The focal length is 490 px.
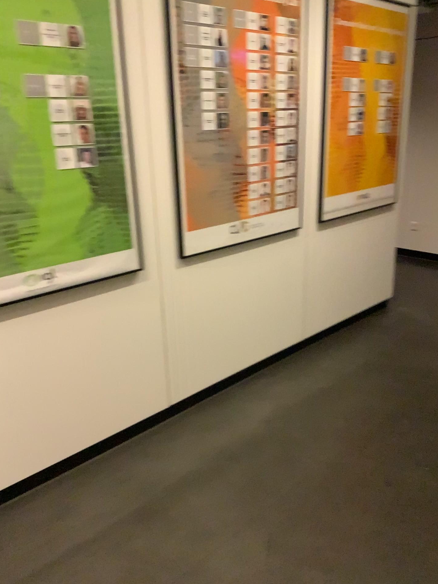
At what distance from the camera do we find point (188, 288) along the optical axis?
2.47 metres

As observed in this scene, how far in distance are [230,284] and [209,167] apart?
25.7 inches

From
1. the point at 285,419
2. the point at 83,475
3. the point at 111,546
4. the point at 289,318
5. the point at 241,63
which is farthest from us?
the point at 289,318

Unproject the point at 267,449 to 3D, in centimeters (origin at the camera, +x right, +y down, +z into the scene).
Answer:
(22, 73, 230)

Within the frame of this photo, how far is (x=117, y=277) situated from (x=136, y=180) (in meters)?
0.42

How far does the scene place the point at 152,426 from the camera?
2.47m

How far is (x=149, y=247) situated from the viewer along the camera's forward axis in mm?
2243

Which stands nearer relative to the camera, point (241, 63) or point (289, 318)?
point (241, 63)

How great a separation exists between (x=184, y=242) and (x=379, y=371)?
1.47 meters

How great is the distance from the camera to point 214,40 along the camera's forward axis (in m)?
2.20

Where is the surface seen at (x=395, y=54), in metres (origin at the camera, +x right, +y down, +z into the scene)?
(1.19, -1.59, 3.28)

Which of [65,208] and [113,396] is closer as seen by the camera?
[65,208]

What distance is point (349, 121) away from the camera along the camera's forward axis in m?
3.07

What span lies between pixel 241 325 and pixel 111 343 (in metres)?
0.87

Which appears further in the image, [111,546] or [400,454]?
[400,454]

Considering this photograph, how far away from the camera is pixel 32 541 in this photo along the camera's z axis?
1.83m

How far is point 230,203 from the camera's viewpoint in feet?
8.21

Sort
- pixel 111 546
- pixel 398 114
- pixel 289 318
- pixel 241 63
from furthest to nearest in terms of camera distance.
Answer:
pixel 398 114 > pixel 289 318 > pixel 241 63 > pixel 111 546

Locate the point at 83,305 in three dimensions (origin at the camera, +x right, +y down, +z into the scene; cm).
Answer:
(-57, 5, 206)

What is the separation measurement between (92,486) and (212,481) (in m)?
0.51

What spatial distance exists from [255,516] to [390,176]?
2610 mm

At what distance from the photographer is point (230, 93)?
233 centimetres

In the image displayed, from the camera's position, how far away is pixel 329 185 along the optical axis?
307 cm
